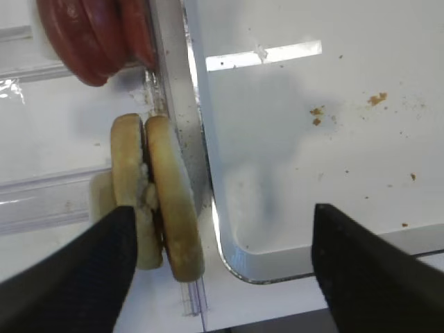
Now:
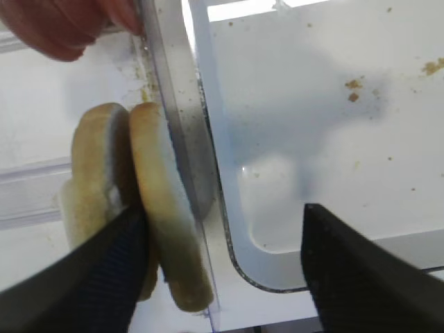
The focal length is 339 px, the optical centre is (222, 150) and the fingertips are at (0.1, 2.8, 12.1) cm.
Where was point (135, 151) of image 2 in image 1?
[151, 143]
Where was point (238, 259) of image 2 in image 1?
[225, 254]
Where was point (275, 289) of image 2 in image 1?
[256, 281]
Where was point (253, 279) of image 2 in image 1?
[238, 272]
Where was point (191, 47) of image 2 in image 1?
[192, 78]
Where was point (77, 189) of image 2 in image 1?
[116, 164]
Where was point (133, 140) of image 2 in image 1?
[150, 137]
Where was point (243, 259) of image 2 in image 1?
[229, 255]
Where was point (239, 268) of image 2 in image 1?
[226, 261]
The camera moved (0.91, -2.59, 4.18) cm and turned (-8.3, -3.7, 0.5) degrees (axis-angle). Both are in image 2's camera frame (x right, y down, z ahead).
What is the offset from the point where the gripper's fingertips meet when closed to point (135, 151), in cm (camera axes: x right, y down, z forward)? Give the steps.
Same point in image 1: (151, 143)
Lens distortion: small
Without the rotation = (151, 143) rotated by (8.3, 3.7, -0.5) degrees = (173, 94)
Disparity in y = 94 − 151 = -57 px
Pixels from centre = 94 − 150 = -56 px
Depth = (focal length × move down − pixels from centre × move ahead) ÷ disparity = (339 × (-2.59) − (-56) × 4.18) ÷ (-57) = (-878.01 − (-234.08)) ÷ (-57) = -643.93 ÷ (-57) = 11.3 cm
Right of the camera = (x − centre x) × depth ÷ focal length = (135 − 222) × 11.3 ÷ 339 = -2.9 cm
Down from the camera = (y − centre y) × depth ÷ focal length = (151 − 150) × 11.3 ÷ 339 = 0.0 cm
Offset = (right, down, depth) − fingertips = (-2.9, 0.0, 11.3) − (0.1, 2.8, 12.1) = (-3.0, -2.8, -0.8) cm
Between the fingers? no
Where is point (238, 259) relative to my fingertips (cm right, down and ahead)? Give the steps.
Same point in image 1: (225, 254)
Lens distortion: small
Without the rotation = (225, 254) rotated by (8.3, 3.7, -0.5) degrees = (247, 202)
Disparity in y = 202 − 259 = -57 px
Pixels from centre = 202 − 150 = 52 px
Depth = (focal length × move down − pixels from centre × move ahead) ÷ disparity = (339 × (-2.59) − 52 × 4.18) ÷ (-57) = (-878.01 − 217.36) ÷ (-57) = -1095.37 ÷ (-57) = 19.2 cm
Right of the camera = (x − centre x) × depth ÷ focal length = (238 − 222) × 19.2 ÷ 339 = 0.9 cm
Down from the camera = (y − centre y) × depth ÷ focal length = (259 − 150) × 19.2 ÷ 339 = 6.2 cm
Offset = (right, down, depth) − fingertips = (0.9, 6.2, 19.2) − (0.1, 2.8, 12.1) = (0.8, 3.4, 7.1) cm
Between the fingers? no
